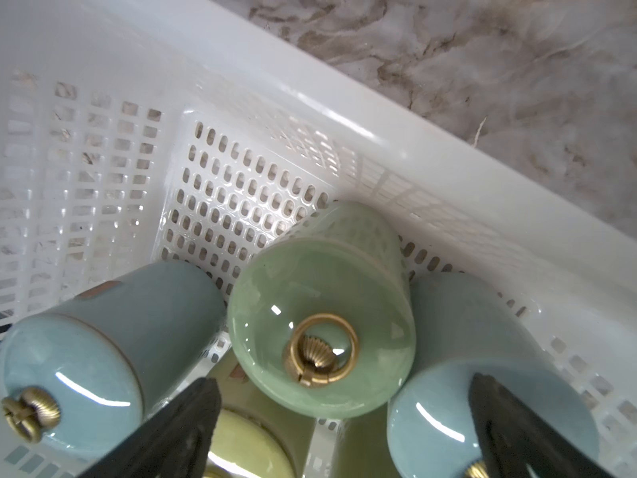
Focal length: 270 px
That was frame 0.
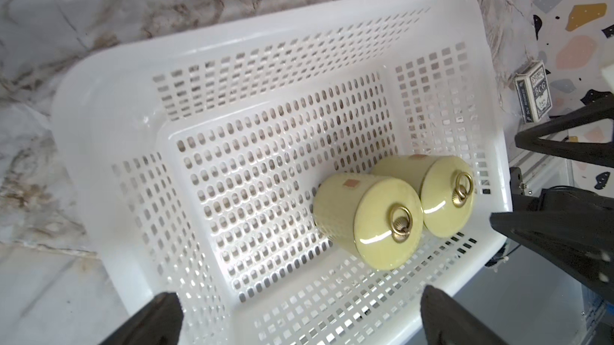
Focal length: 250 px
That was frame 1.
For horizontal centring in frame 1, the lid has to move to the left.
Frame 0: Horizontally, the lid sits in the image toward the left.
